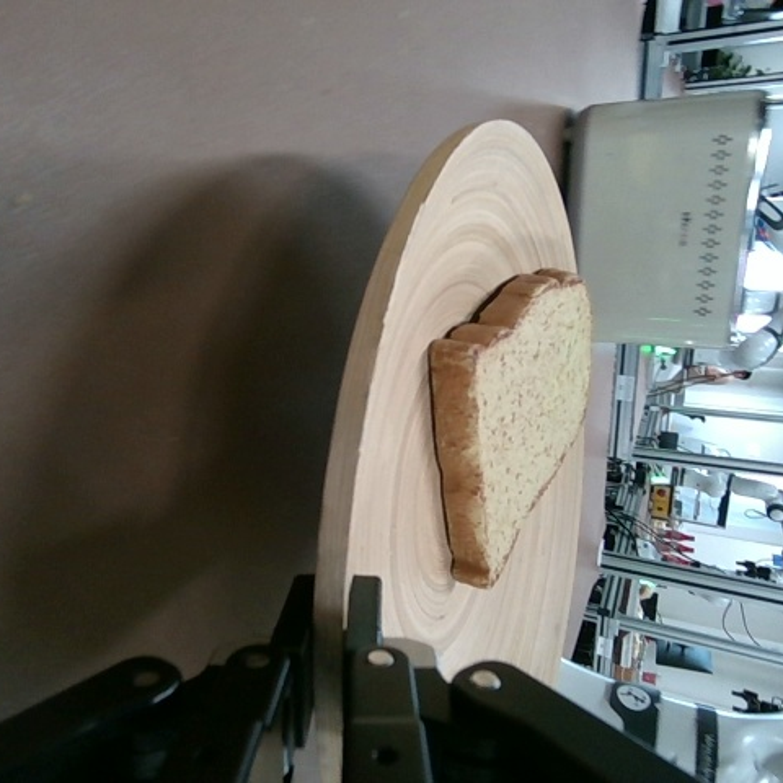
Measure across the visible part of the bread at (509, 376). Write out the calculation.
Actual size ≈ 12.6 cm
Opposite edges: (509, 279), (509, 557)
Size in pixels = 557 - 279 = 278 px
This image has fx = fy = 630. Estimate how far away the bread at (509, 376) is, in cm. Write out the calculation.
Distance from the camera = focal length · actual size / size in pixels = 630 · 12.6 / 278 = 28.6 cm
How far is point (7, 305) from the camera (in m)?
0.139
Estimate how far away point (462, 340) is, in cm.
24.2
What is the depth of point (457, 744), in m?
0.109
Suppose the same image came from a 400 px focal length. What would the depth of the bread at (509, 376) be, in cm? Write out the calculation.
Distance from the camera = focal length · actual size / size in pixels = 400 · 12.6 / 278 = 18.1 cm
